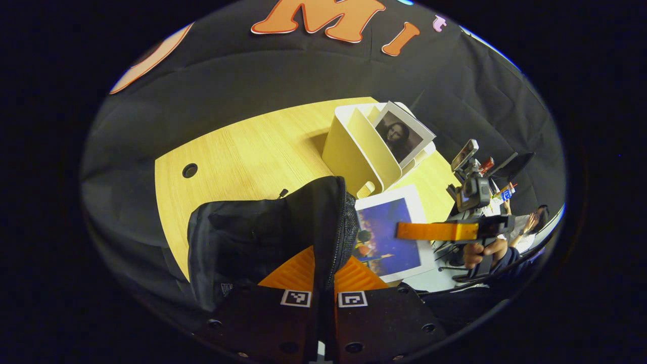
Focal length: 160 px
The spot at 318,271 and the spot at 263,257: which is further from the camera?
the spot at 263,257
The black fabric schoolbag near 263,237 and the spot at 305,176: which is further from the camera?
the spot at 305,176
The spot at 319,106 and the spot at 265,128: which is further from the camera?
the spot at 319,106
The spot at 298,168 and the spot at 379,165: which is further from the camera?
the spot at 298,168
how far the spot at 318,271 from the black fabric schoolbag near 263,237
about 25.8cm
